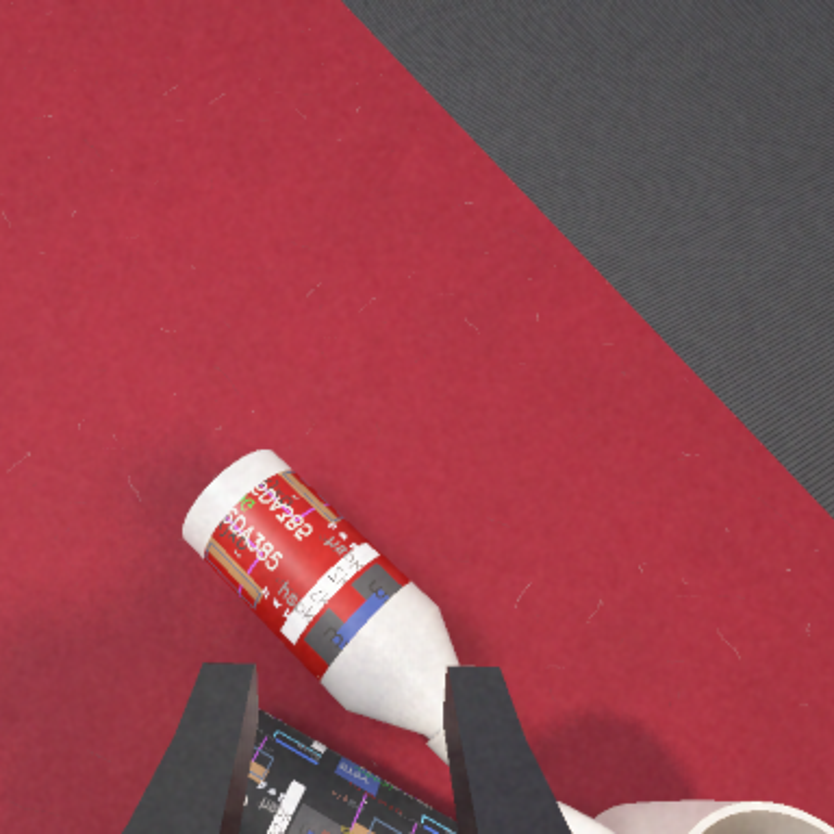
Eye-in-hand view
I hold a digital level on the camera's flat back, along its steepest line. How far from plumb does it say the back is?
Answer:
61°.
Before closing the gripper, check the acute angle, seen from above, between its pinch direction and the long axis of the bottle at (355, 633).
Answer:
43°.
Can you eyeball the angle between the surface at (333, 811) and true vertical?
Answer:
71°.
